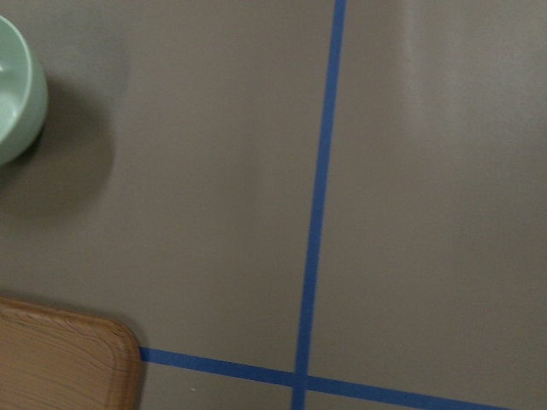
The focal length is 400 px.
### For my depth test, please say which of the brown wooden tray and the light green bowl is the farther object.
The light green bowl

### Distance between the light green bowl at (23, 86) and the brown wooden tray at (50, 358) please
23.3cm

